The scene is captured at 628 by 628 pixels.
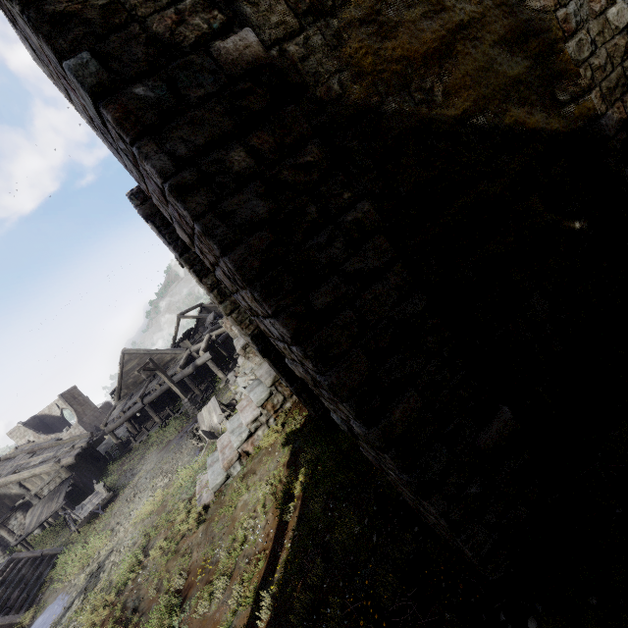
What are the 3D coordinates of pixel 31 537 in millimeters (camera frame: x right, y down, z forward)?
(-19036, 15063, 21188)

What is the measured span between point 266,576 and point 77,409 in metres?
44.8

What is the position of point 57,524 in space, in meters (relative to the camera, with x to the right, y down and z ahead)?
(-17.05, 13.98, 20.86)

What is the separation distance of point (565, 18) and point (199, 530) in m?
13.8

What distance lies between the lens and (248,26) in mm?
2809

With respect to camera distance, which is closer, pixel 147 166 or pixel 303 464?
pixel 147 166

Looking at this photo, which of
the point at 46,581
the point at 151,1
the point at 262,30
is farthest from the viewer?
the point at 46,581

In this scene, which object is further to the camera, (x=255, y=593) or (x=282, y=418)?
(x=282, y=418)

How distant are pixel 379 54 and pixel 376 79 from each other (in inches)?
9.5

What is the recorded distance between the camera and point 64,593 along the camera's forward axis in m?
11.8

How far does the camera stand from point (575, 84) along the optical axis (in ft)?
12.7

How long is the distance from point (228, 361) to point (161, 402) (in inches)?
268

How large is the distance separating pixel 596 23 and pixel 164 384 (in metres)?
26.4

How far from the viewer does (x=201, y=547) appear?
9.39 metres

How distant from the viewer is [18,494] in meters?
21.0

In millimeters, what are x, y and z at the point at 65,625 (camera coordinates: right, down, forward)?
(-7792, 9759, 9836)

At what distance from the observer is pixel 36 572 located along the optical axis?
46.2ft

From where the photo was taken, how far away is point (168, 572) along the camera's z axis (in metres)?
9.32

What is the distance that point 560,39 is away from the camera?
3.68m

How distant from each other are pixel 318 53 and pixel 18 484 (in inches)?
1186

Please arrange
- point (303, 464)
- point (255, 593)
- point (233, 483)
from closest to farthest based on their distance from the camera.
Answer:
point (255, 593) → point (303, 464) → point (233, 483)

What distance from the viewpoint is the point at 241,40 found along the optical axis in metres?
2.51

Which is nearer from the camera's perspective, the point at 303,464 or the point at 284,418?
the point at 303,464
